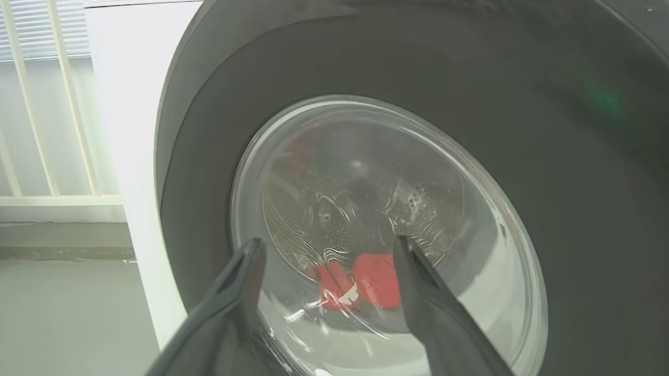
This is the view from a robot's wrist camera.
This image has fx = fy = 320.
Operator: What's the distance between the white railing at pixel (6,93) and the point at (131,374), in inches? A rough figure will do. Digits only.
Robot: 45
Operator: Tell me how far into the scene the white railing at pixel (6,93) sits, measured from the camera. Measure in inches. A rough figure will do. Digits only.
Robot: 45
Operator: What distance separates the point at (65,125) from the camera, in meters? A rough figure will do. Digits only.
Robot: 1.18
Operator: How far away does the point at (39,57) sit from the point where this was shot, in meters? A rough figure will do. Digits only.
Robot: 1.11
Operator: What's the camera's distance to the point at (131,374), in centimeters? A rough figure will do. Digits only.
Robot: 74
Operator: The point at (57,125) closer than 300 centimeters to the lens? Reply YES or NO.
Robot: YES
